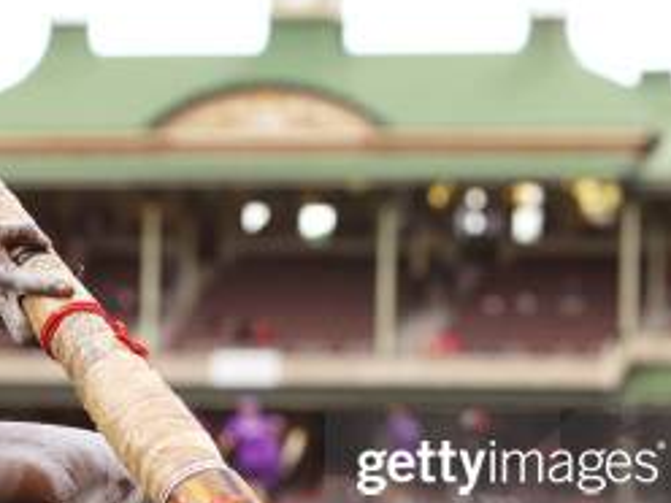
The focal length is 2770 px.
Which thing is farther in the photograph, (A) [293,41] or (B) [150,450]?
(A) [293,41]

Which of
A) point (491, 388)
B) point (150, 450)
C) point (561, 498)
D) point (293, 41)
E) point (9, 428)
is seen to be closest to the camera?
point (150, 450)

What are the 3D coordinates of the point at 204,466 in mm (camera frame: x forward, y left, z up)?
(4692, 222, -365)

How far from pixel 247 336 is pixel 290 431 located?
2.14 m

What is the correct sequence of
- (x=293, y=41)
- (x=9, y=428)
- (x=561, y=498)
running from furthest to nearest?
(x=293, y=41)
(x=561, y=498)
(x=9, y=428)

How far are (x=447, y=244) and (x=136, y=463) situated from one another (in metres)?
46.0

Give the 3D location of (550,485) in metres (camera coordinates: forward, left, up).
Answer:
(8.72, -0.67, -0.73)

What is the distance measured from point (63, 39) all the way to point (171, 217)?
6428mm

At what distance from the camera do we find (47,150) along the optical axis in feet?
166

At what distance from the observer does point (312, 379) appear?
47553 mm

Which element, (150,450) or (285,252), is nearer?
(150,450)

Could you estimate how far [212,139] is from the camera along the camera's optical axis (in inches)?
1963

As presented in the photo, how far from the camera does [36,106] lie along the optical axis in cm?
5410

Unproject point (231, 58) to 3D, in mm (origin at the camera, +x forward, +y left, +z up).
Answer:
(56465, 2121, 3940)

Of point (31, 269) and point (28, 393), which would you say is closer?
point (31, 269)

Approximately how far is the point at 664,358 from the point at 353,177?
20.4 ft

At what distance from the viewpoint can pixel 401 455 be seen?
7776 mm

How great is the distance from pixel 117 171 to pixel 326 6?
30.1ft

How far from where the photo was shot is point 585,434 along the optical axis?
39.8 ft

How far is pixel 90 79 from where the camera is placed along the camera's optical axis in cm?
5561

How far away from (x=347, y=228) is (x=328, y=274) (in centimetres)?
96

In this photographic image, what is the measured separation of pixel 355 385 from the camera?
1859 inches

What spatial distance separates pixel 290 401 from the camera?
156 feet
